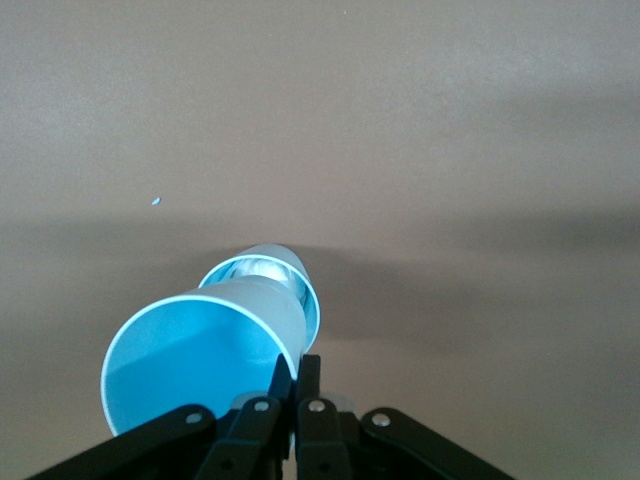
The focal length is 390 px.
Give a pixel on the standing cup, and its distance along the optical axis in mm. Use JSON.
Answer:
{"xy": [299, 280], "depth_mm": 242}

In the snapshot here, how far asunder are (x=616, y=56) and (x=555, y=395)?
0.28 metres

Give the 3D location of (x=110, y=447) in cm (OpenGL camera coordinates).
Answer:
(-5.4, -5.2, -9.8)

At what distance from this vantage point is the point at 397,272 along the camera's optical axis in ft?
1.02

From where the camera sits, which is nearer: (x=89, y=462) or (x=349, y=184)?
(x=89, y=462)

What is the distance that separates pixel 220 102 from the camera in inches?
11.08

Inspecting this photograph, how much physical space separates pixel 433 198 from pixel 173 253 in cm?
20.7

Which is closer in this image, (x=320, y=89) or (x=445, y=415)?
(x=320, y=89)

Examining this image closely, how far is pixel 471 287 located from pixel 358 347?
10.5cm

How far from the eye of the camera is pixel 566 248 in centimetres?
31.1

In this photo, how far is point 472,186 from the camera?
299 millimetres

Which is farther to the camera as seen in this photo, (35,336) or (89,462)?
(35,336)

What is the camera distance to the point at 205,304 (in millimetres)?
198

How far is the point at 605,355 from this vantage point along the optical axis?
1.087 feet

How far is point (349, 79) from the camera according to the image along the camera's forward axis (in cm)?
28.0

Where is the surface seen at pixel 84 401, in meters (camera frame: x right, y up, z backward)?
(-0.205, -0.135, -0.329)

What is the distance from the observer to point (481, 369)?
33.1 cm

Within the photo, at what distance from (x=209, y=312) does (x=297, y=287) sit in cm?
5.6
